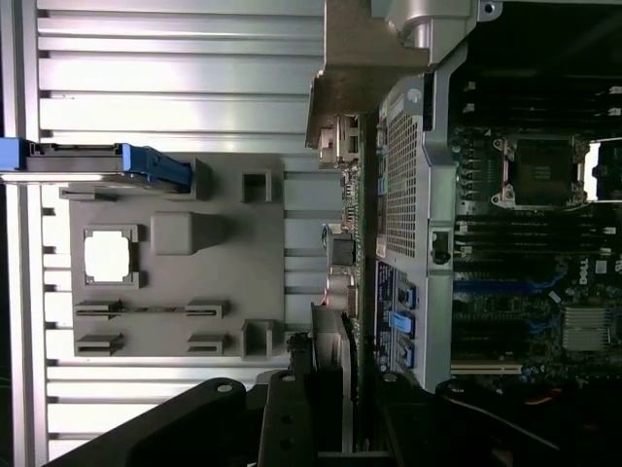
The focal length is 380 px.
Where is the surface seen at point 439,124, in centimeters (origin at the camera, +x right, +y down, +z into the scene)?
(8.3, -7.3, 24.3)

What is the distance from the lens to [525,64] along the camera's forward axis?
0.353 meters

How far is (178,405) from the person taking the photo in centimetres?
9.1

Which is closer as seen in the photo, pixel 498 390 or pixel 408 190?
pixel 408 190

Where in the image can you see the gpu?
(341, 243)

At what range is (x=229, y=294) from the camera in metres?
0.394

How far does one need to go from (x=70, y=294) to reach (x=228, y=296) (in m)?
0.168

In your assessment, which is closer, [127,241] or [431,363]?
[431,363]

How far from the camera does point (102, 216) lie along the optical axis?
38.5cm

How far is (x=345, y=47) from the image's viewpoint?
88mm

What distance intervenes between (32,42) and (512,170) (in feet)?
1.644

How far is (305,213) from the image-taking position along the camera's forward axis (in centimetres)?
39.5

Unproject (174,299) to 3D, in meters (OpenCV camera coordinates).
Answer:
(-0.139, 0.062, 0.392)

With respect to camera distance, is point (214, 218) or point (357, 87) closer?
point (357, 87)

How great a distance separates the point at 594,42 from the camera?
298mm

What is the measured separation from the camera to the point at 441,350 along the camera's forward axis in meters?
0.235

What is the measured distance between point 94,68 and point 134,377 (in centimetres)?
32.3

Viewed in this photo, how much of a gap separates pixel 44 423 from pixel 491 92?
0.575 meters
